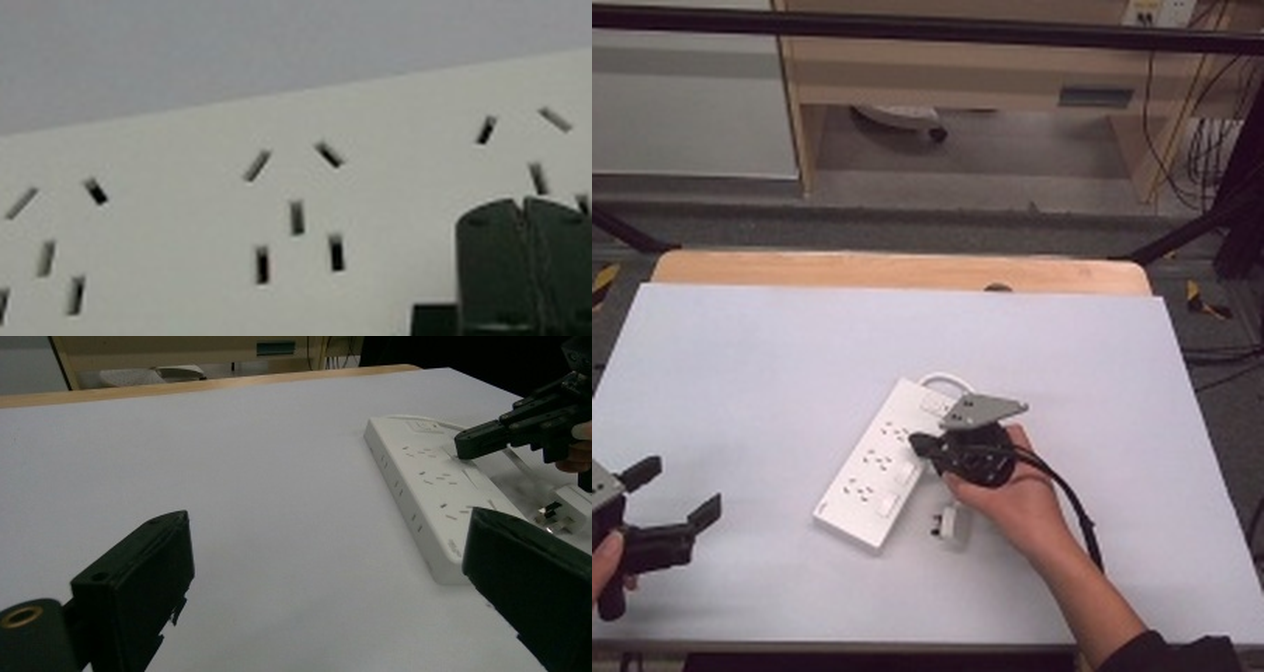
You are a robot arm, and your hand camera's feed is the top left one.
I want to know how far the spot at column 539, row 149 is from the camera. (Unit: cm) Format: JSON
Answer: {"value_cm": 13.2}
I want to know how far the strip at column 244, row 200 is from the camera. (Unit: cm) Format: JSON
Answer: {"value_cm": 13.9}
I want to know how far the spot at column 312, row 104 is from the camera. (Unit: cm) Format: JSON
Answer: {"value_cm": 15.3}
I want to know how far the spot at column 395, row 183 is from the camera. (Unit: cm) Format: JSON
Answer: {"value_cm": 13.4}
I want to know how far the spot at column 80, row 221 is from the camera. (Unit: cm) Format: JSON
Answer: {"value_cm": 14.4}
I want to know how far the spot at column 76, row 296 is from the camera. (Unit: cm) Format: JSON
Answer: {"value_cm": 13.3}
